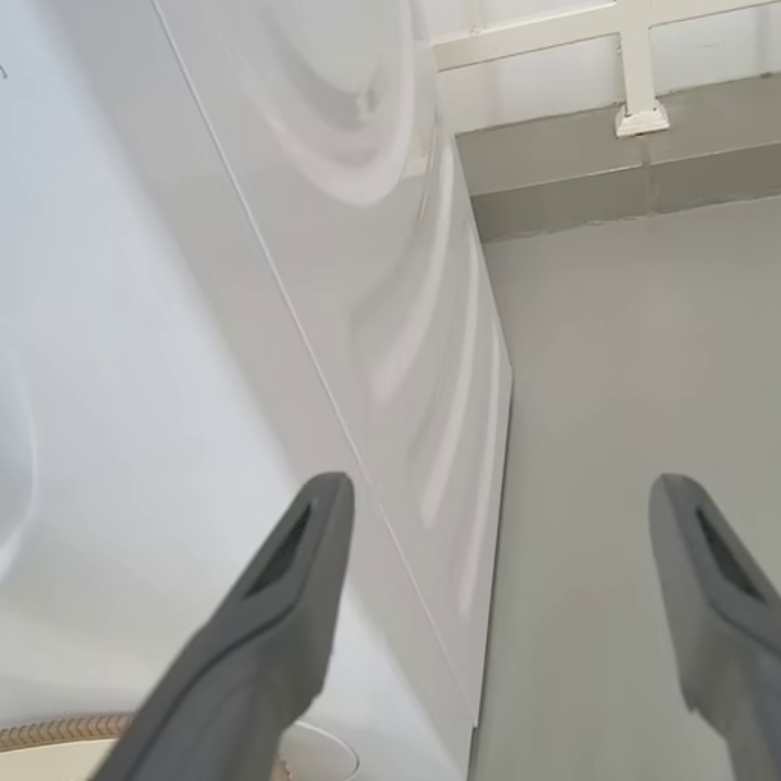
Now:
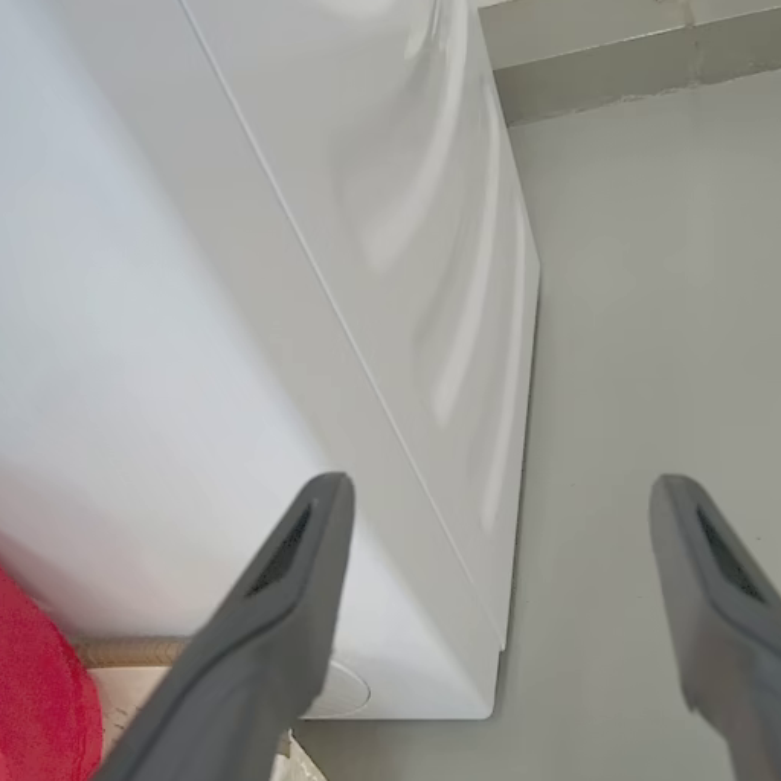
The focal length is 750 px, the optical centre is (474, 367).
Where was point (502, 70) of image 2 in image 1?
[479, 196]
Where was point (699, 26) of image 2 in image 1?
[655, 165]
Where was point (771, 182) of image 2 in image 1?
[717, 304]
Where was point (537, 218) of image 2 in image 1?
[512, 330]
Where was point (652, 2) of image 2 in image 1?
[613, 140]
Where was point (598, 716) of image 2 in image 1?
out of view
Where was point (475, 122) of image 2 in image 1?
[458, 259]
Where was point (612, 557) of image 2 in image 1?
[574, 643]
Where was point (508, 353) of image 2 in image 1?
[484, 457]
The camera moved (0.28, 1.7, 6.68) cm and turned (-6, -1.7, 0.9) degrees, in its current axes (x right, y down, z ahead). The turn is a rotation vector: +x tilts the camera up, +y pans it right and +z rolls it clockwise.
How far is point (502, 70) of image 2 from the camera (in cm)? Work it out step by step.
Match in image 1: (479, 196)
Lens distortion: small
Corrected for the turn = (479, 196) rotated by (6, 1.7, -0.9) degrees = (498, 111)
Shift in y = 111 - 70 = 41 px
Pixels from centre = 111 - 367 = -256 px
Depth = (focal length * move down - pixels from centre * move ahead) / shift = (750 * 1.7 - (-256) * 6.68) / 41 = (1275 - (-1710.08)) / 41 = 2985.08 / 41 = 72.8 cm
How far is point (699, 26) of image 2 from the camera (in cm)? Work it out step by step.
Match in image 1: (655, 165)
Lens distortion: small
Corrected for the turn = (655, 165) rotated by (6, 1.7, -0.9) degrees = (682, 73)
Shift in y = 73 - 26 = 47 px
Pixels from centre = 73 - 367 = -294 px
Depth = (focal length * move down - pixels from centre * move ahead) / shift = (750 * 1.7 - (-294) * 6.68) / 47 = (1275 - (-1963.92)) / 47 = 3238.92 / 47 = 68.9 cm
